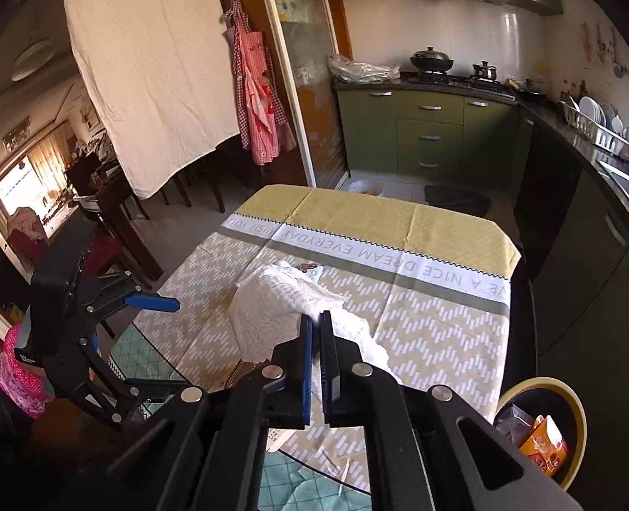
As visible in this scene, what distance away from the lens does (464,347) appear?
27.5cm

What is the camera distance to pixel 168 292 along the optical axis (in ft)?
1.458

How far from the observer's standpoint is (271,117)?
1249 millimetres

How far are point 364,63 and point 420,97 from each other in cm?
44.6

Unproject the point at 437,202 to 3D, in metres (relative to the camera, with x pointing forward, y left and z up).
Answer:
(1.641, -0.866, 0.377)

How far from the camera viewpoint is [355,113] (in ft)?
5.299

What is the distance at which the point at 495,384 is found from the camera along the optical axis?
226 mm

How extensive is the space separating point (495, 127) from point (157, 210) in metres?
3.204

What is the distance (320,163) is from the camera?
160.3cm

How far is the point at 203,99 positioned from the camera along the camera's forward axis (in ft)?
3.247

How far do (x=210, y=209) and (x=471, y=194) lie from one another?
216.8 centimetres

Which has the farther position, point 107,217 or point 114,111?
point 107,217

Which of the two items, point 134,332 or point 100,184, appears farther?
point 100,184

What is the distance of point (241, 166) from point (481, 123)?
1.741m

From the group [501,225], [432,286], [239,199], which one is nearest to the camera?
[432,286]

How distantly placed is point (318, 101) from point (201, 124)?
2.512 feet

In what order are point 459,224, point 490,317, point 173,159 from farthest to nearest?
point 173,159
point 459,224
point 490,317

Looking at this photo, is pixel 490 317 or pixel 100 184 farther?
pixel 100 184

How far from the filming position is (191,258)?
503mm

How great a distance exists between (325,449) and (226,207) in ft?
6.966

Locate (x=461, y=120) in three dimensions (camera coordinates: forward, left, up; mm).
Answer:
(1315, -970, 889)

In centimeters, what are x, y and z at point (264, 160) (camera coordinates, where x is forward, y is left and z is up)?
(138.1, 28.3, 54.5)

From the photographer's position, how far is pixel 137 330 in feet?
1.263
